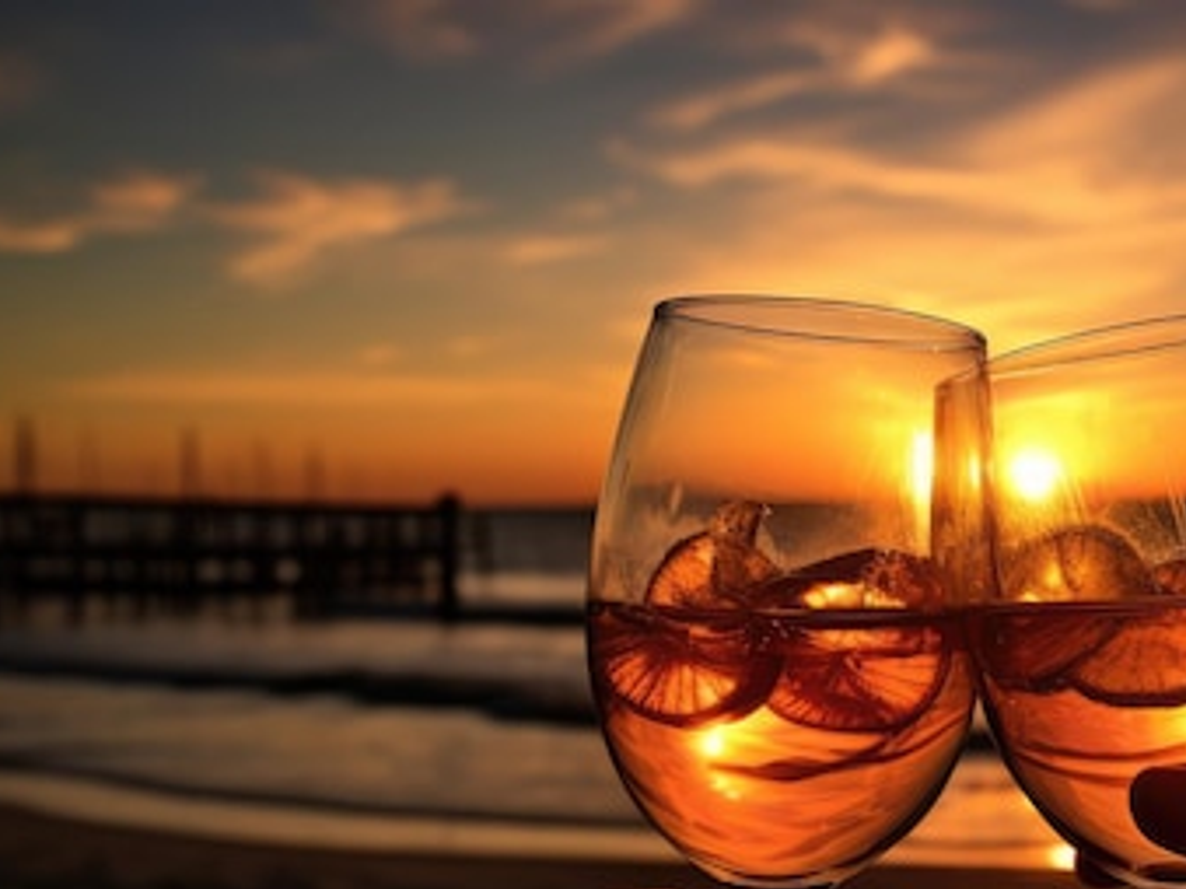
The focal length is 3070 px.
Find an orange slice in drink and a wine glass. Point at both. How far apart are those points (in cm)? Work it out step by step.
Orange slice in drink: pixel (694, 628), depth ≈ 64.1 cm
Wine glass: pixel (778, 698), depth ≈ 63.6 cm
Gap across the image ≈ 2.3 cm
Depth gap = 64.1 - 63.6 = 0.5 cm
Straight-line distance = √(gap across the image² + depth gap²) = √(2.3² + 0.5²) = 2.4 cm
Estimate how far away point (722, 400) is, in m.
0.648
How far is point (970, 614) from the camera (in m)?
0.649
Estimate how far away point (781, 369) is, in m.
0.646
